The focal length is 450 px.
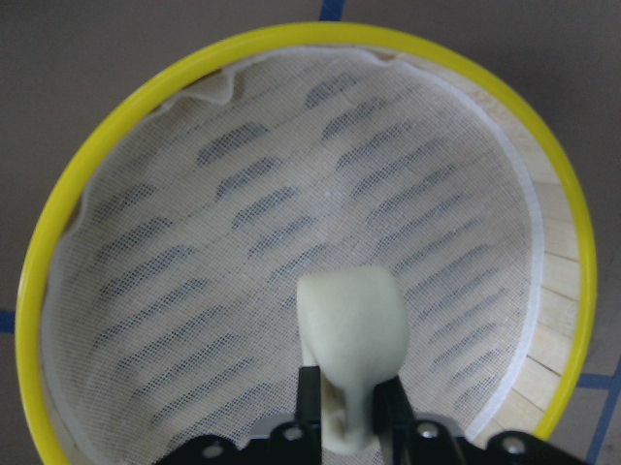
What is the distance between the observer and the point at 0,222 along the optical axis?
0.19 meters

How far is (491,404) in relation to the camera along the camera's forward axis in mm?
238

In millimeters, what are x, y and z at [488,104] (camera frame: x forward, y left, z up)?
(198, -77, 57)

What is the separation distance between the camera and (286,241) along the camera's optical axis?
208 mm

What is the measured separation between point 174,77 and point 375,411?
0.13 metres

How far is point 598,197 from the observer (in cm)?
26.7

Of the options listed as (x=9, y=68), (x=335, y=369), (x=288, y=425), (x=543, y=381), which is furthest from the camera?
(x=543, y=381)

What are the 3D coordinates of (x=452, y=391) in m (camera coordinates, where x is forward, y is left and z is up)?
(0.241, -0.074, -0.086)

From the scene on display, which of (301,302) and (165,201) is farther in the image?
(165,201)

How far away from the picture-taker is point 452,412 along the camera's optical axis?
0.792ft

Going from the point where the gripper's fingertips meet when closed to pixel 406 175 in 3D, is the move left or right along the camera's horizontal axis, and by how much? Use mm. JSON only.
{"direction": "right", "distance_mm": 32}

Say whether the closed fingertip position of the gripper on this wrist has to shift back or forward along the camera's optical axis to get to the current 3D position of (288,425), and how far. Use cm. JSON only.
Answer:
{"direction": "back", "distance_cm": 4.6}

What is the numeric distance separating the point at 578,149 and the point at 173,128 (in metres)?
0.22

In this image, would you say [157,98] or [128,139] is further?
[128,139]

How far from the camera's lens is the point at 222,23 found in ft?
0.64

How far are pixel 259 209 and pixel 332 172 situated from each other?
0.04 metres

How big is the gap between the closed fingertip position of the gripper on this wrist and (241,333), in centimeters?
6.7

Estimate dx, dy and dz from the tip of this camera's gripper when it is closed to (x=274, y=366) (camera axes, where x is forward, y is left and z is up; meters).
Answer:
(0.054, 0.031, -0.006)

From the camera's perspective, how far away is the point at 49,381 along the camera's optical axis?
0.18m

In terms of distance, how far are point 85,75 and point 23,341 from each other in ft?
0.35

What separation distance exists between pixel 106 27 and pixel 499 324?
0.762ft

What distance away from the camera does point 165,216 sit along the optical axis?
193 mm

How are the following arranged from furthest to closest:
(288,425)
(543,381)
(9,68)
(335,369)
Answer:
(543,381) > (9,68) > (335,369) > (288,425)

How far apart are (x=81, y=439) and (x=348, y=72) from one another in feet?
0.64

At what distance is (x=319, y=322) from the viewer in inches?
5.73

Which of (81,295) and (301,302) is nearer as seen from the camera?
(301,302)

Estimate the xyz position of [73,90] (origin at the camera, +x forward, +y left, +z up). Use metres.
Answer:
(0.186, 0.100, 0.059)
